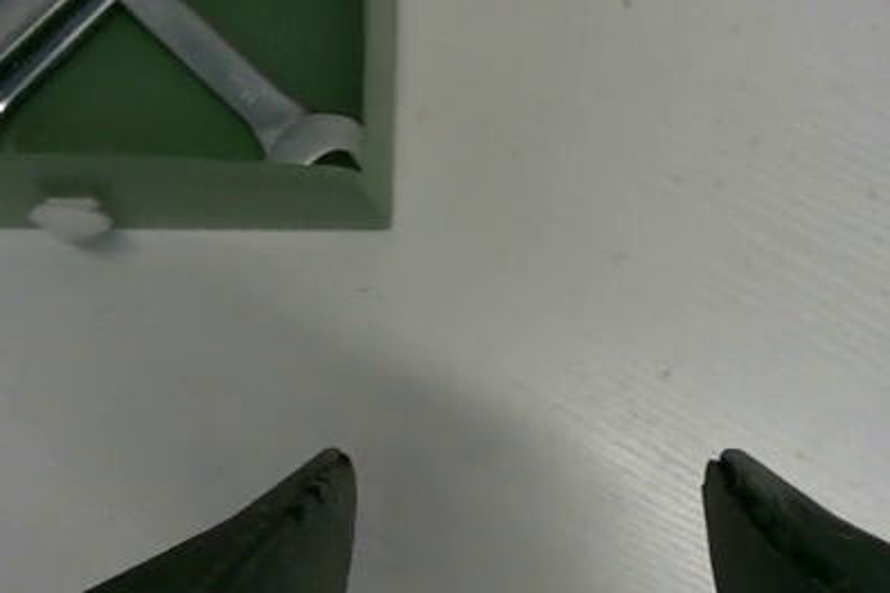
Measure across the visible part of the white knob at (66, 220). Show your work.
Physical span ≈ 2.3 cm
Endpoints: (30, 220), (111, 220)
Span in the image = 111 - 30 = 81 px
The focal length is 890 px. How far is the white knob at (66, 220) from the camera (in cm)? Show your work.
Distance from the camera = focal length · physical span / span in the image = 890 · 2.3 / 81 = 25.3 cm
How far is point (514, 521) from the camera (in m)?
0.280
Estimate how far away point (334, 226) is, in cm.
28.9
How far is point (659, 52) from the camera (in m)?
0.306
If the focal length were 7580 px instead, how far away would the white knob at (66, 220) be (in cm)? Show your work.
Distance from the camera = focal length · physical span / span in the image = 7580 · 2.3 / 81 = 215.2 cm
